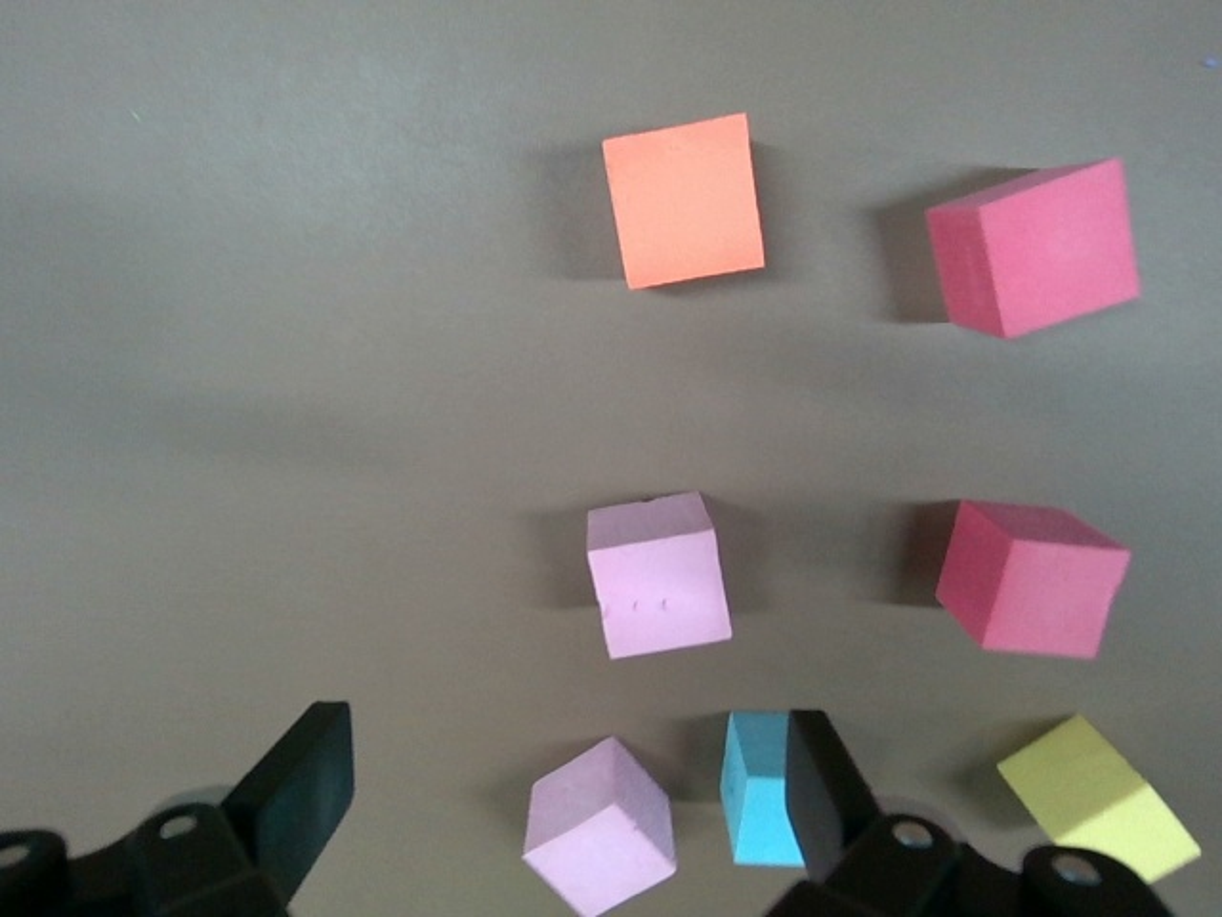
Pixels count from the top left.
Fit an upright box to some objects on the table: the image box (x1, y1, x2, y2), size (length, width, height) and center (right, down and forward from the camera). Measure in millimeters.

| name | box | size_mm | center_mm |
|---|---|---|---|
| pink cube | [926, 159, 1140, 338] | [66, 64, 61] | [191, -99, 344] |
| pink cube | [588, 493, 731, 659] | [65, 62, 60] | [24, 56, 391] |
| pink cube | [936, 501, 1130, 659] | [64, 63, 62] | [218, 59, 390] |

